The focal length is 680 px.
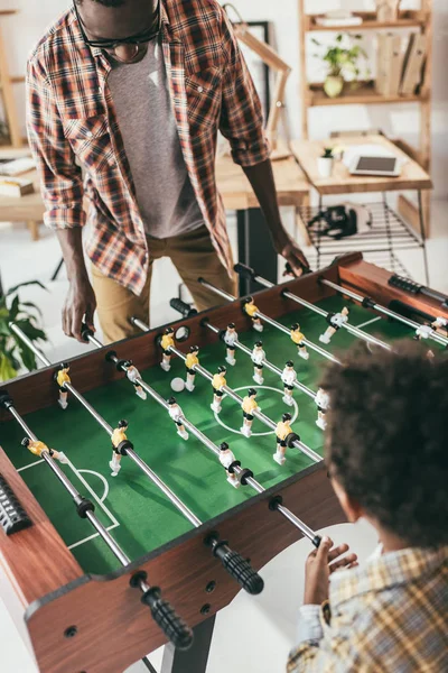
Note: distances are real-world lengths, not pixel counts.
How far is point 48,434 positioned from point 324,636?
790 mm

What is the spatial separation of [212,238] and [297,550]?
1.07 m

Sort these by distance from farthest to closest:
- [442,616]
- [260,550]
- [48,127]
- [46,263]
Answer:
[46,263]
[48,127]
[260,550]
[442,616]

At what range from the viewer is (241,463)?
148cm

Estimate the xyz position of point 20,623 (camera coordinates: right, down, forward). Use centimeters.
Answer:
(-33, 47, 111)

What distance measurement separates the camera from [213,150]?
2.19m

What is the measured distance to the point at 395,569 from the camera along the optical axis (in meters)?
0.99

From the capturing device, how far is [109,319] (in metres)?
2.31

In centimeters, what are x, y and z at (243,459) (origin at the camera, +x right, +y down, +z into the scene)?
(4, 27, 149)

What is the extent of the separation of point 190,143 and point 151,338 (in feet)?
2.10

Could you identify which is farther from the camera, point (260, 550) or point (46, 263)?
point (46, 263)

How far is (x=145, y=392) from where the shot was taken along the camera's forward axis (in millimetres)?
1713

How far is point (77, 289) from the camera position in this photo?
2.01 m

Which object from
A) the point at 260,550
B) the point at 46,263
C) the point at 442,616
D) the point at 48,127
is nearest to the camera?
the point at 442,616

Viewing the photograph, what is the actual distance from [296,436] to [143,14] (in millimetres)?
1032

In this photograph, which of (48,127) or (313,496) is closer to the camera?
(313,496)

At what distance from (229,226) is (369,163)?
1.62 meters

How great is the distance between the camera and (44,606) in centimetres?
104

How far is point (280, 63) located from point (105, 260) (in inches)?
67.2

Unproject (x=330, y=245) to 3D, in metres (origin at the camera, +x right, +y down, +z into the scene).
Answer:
(0.66, -0.56, 4.19)

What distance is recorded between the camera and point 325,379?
1071 mm

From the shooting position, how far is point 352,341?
6.16 ft

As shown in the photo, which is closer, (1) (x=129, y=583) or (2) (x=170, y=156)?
(1) (x=129, y=583)
